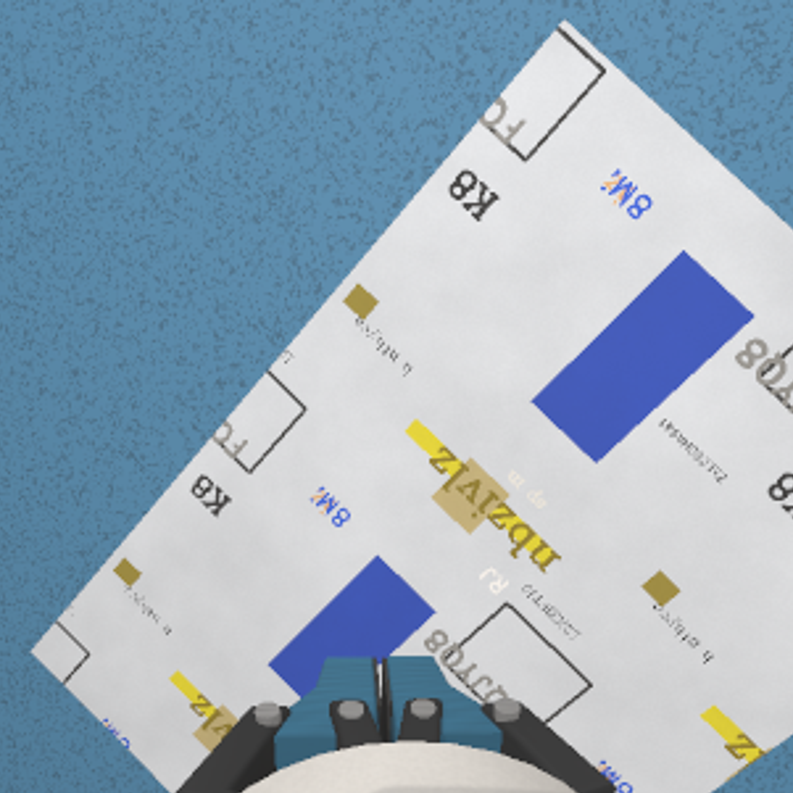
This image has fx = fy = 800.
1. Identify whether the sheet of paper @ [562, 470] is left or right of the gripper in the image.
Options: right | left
right
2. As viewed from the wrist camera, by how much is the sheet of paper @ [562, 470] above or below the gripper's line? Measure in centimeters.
Up: 0.6 cm
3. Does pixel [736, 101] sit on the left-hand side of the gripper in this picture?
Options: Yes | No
No
